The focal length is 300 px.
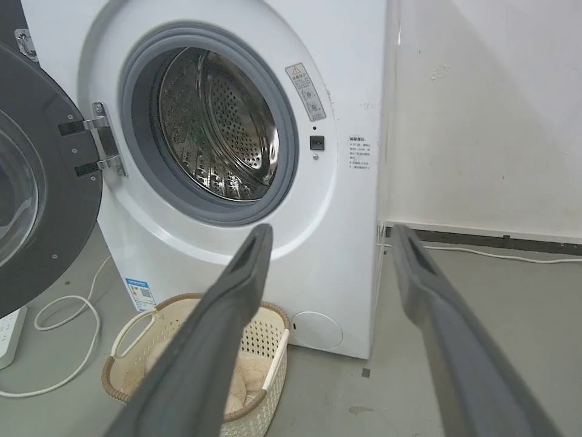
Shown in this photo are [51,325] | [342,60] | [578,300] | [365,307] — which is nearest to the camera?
[342,60]

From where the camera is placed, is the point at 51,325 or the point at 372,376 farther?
the point at 51,325

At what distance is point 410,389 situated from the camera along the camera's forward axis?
578 millimetres

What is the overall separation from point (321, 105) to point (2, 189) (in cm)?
48.0

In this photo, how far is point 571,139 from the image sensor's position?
28.36 inches

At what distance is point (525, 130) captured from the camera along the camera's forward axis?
0.75 metres

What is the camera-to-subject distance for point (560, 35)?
0.63 metres

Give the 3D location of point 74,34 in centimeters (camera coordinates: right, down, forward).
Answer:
(-35.1, -29.9, 49.7)

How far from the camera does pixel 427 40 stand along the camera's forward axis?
740mm

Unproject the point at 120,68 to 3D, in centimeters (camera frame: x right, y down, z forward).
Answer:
(-28.6, -25.1, 51.7)

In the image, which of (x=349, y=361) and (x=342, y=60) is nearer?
(x=342, y=60)

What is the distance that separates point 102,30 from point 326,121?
0.39m

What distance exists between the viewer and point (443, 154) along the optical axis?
0.85m

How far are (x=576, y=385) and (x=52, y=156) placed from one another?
106.6 cm

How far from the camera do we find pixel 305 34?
368 millimetres

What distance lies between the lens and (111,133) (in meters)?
0.58

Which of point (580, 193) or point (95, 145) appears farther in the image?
point (580, 193)

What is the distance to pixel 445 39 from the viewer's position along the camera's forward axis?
72.4cm

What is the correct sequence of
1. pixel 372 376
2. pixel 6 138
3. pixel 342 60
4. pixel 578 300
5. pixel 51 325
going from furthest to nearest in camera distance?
pixel 51 325, pixel 578 300, pixel 372 376, pixel 6 138, pixel 342 60

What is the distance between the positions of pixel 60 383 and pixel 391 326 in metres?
0.76

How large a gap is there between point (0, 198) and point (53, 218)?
0.09m

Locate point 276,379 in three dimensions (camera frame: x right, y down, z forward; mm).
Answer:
(-25, 278, 517)

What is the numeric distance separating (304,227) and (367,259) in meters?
0.12
